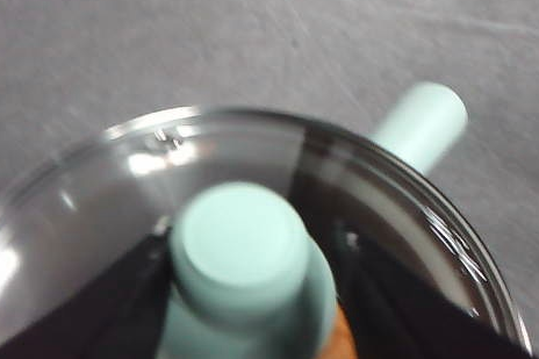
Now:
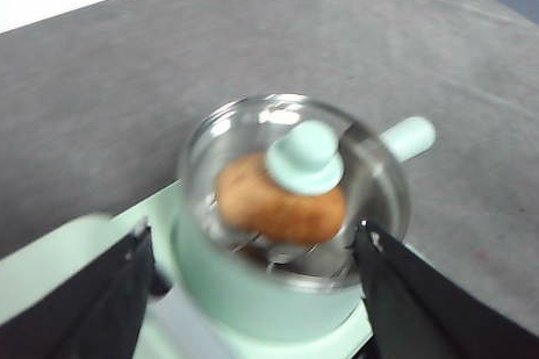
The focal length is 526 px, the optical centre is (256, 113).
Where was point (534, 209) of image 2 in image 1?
out of view
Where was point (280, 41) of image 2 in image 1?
[184, 16]
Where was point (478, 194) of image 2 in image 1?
[519, 170]
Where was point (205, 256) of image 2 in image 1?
out of view
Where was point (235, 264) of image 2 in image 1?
out of view
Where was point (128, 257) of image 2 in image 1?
on the gripper
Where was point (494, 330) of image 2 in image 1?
on the gripper
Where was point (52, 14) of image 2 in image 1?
out of view
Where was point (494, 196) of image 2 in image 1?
out of view
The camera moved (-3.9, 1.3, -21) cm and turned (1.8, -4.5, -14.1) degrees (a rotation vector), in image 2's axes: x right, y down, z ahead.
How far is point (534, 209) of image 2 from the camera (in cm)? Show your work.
In image 1: out of view, so can't triangulate
Estimated depth ≈ 57.5 cm
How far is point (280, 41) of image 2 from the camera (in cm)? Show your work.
In image 1: (184, 16)
Lens distortion: small
With the camera's turn undone = (184, 16) rotated by (-1.8, 4.5, 14.1) degrees = (249, 24)
Parallax in x = 249 - 280 = -31 px
Pixels from centre = 249 - 256 = -7 px
Depth = (focal length · move right - pixels from centre · move ahead) / parallax = (526 · (-3.9) - (-7) · (-21)) / (-31) = (-2051.4 - 147) / (-31) = -2198.4 / (-31) = 70.9 cm
